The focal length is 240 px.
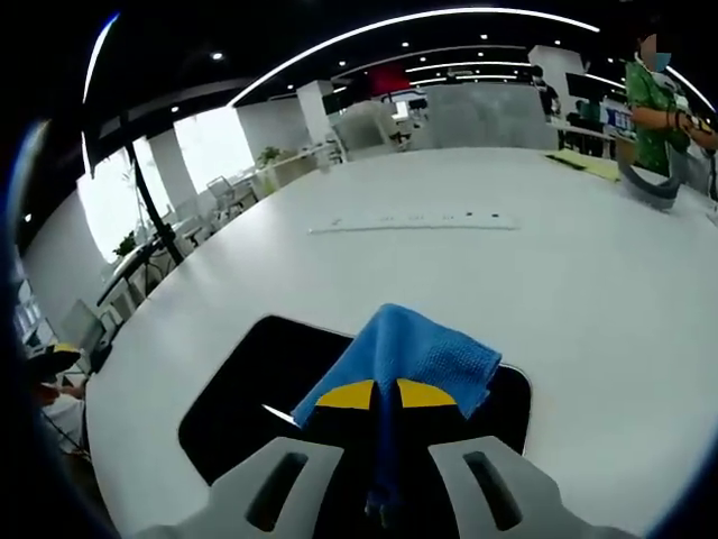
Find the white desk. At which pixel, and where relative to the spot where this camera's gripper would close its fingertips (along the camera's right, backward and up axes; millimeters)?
(371, 270), offset (-12, -111, 61)

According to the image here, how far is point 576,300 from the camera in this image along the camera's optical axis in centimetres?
13.6

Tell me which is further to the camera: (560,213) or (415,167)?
(415,167)

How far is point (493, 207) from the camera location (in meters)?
0.287

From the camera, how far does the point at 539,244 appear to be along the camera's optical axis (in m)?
0.202

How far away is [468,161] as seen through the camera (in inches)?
20.38

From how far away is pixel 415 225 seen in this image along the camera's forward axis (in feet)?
0.963

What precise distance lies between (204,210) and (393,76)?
12.995ft

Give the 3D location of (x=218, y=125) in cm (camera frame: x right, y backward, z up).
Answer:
(-323.7, -343.1, 315.4)

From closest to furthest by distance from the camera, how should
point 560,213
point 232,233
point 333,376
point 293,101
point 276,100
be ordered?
point 333,376
point 560,213
point 232,233
point 276,100
point 293,101

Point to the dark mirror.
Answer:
[241, 387]

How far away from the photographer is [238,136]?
3879 millimetres

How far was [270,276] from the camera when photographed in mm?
283

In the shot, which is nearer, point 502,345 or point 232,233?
point 502,345

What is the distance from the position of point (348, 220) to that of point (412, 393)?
12.01 inches

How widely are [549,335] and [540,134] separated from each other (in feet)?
2.750

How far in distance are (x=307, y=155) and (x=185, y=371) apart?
3855 millimetres

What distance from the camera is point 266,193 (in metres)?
3.437

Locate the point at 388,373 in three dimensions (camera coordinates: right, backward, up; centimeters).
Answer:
(0.8, -11.2, -4.9)

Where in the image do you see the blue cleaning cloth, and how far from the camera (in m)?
[404,357], 0.117 m
